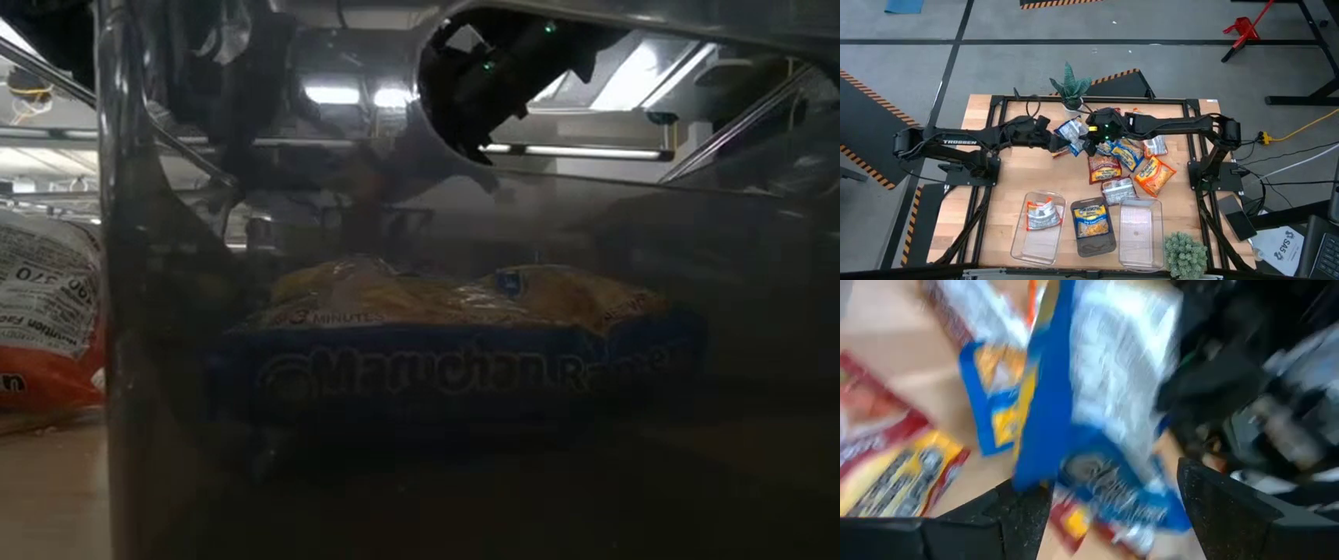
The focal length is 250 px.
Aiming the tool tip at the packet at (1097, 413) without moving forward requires 8mm left and 29mm up.
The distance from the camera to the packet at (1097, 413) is 86mm.
